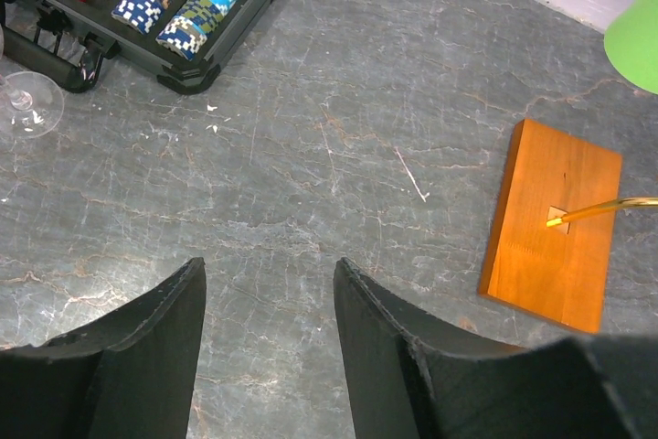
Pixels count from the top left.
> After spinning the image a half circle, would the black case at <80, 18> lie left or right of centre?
Right.
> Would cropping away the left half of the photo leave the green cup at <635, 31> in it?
Yes.
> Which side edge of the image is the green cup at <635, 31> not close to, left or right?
Left.
